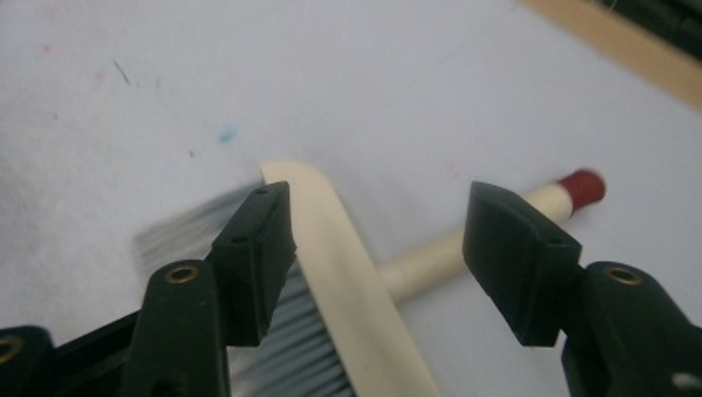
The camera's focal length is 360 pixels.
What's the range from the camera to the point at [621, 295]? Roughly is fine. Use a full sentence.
Seen from the camera, the point at [621, 295] lies at a depth of 6 cm.

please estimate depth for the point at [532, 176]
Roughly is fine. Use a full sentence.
The point at [532, 176] appears at a camera distance of 23 cm.

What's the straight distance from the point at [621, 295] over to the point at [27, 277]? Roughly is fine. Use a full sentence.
A string stretched from the point at [621, 295] to the point at [27, 277] would measure 23 cm.

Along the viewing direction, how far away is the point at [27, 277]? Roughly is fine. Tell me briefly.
The point at [27, 277] sits 17 cm from the camera.

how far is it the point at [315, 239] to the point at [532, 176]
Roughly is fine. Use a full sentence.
The real-world distance between the point at [315, 239] and the point at [532, 176] is approximately 15 cm.

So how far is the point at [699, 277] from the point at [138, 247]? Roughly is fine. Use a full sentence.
Measured point to point, the point at [699, 277] and the point at [138, 247] are 31 cm apart.

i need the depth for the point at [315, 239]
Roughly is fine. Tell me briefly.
The point at [315, 239] is at a depth of 17 cm.

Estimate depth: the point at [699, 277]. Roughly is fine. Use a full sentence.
The picture puts the point at [699, 277] at a depth of 21 cm.

